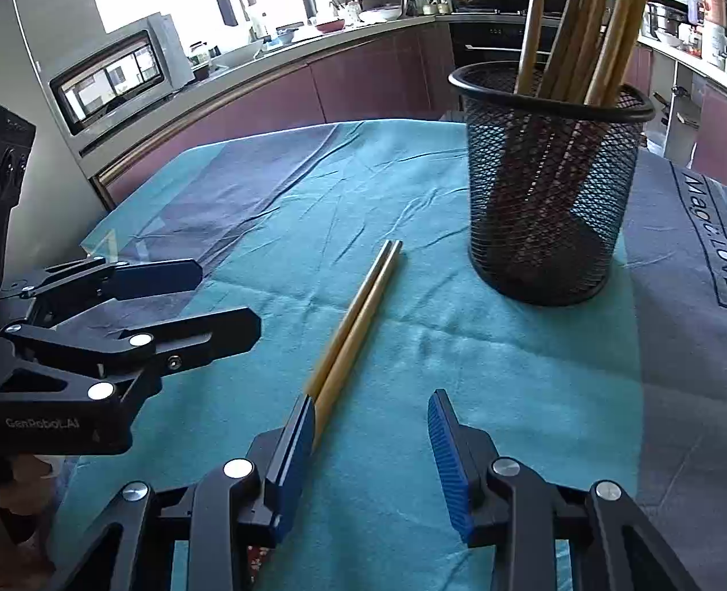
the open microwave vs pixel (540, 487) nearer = not in this picture
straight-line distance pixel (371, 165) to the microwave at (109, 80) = 79cm
